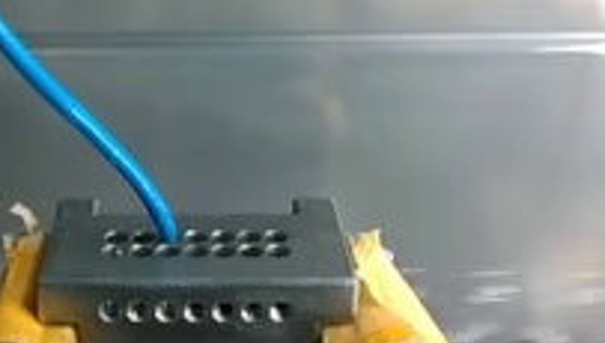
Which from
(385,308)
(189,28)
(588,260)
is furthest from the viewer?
(588,260)

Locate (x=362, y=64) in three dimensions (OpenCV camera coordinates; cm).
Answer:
(1.2, -2.3, 19.1)

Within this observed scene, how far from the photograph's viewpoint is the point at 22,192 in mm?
195

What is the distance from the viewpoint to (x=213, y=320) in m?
0.116

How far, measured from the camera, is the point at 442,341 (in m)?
0.120

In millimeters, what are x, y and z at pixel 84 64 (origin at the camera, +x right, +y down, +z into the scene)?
(-46, -23, 187)

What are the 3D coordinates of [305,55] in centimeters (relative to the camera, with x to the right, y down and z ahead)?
(0.1, -2.4, 19.0)

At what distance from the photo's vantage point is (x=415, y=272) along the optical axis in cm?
20.6

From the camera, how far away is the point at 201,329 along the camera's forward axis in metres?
0.116

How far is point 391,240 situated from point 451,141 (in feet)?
0.083

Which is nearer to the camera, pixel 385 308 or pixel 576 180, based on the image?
pixel 385 308

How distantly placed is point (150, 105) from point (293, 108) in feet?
0.101

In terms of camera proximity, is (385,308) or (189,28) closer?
(385,308)

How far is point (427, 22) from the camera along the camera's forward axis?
7.46 inches

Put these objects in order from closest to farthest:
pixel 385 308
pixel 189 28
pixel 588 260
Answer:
pixel 385 308 → pixel 189 28 → pixel 588 260

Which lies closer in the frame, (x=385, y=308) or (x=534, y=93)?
(x=385, y=308)

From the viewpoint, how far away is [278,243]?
12.4 cm

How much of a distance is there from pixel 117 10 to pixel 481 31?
0.075 m

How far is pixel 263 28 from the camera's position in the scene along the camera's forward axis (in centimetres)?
18.8

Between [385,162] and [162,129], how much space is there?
0.049 metres

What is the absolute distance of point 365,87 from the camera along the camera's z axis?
0.193 metres

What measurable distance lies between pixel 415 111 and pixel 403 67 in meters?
0.010
